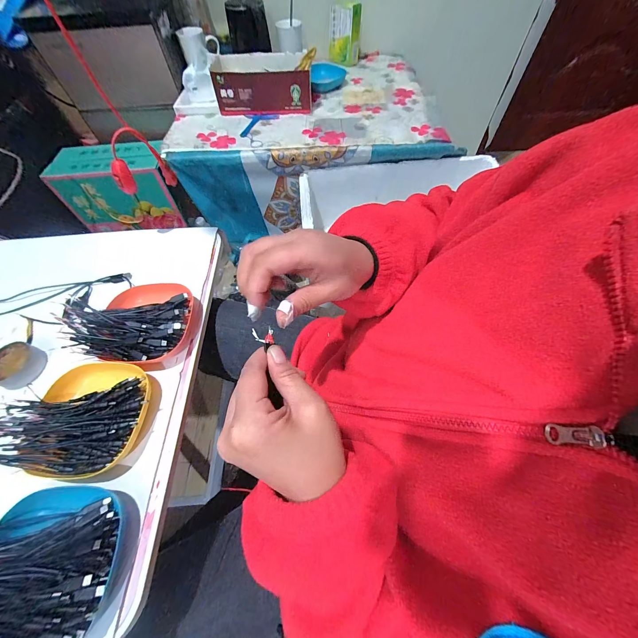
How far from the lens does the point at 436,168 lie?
0.736 m

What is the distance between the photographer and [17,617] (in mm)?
244

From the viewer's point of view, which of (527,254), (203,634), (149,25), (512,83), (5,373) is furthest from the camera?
(512,83)

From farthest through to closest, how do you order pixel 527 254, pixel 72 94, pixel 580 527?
pixel 72 94 > pixel 527 254 > pixel 580 527

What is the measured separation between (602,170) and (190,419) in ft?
3.193

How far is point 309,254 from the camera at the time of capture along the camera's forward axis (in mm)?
215

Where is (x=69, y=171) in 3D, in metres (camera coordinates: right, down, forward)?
(-0.692, -0.409, 0.759)

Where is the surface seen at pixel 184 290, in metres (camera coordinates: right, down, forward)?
(-0.217, -0.045, 0.440)

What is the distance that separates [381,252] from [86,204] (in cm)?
99.0

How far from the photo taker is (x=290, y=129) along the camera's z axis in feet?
2.327

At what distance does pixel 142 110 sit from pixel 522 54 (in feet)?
4.724

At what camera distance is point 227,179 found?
2.389 ft

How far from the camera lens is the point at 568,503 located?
0.139m

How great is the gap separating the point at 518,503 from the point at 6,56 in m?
1.273

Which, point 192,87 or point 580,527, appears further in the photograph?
point 192,87

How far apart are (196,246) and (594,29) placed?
1.768 m

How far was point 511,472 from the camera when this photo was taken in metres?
0.163

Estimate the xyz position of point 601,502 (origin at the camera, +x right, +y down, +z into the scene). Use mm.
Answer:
(135, 87, 130)

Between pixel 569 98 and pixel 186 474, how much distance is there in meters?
2.246

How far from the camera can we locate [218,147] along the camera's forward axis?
0.680 m

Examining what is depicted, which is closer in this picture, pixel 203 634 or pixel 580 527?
pixel 580 527

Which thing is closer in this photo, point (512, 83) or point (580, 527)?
point (580, 527)

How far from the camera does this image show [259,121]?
0.727 meters
